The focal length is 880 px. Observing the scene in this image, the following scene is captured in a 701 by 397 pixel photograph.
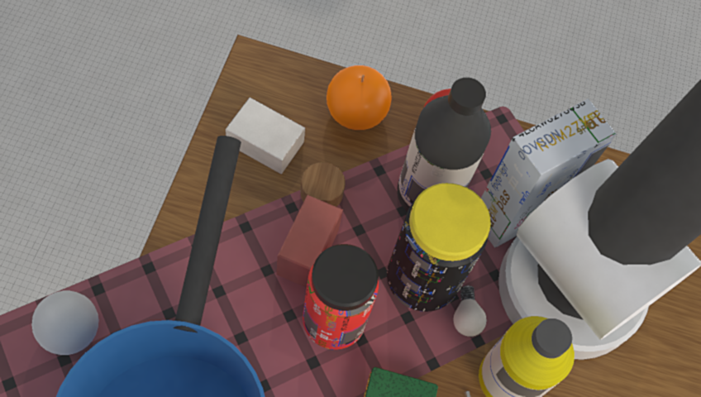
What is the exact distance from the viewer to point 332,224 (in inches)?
32.47

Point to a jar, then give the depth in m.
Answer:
(340, 296), 0.717 m

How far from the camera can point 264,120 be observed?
89.1cm

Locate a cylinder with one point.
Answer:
[323,183]

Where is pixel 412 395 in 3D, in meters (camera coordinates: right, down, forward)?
(0.056, 0.177, 0.789)

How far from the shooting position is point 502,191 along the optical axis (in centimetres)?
81.7

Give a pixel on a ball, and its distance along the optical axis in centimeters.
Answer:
[64, 322], 75.8 centimeters

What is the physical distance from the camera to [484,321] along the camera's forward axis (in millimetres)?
826

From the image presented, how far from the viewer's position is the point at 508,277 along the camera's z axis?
0.839m

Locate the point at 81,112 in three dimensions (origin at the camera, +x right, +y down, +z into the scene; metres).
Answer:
(-0.606, -0.193, 1.975)

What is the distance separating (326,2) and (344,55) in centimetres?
16.4

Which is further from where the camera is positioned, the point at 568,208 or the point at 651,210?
the point at 568,208

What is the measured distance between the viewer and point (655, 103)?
2.134 meters

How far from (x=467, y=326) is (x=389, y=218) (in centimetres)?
14.0

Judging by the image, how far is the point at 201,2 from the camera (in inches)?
84.16

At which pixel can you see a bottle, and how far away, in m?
(446, 141), 0.765 m

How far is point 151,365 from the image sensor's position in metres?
0.800

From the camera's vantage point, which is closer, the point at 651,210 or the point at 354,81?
the point at 651,210

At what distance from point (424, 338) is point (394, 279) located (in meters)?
0.066

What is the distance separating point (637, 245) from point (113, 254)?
4.441ft

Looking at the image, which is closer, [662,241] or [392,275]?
[662,241]
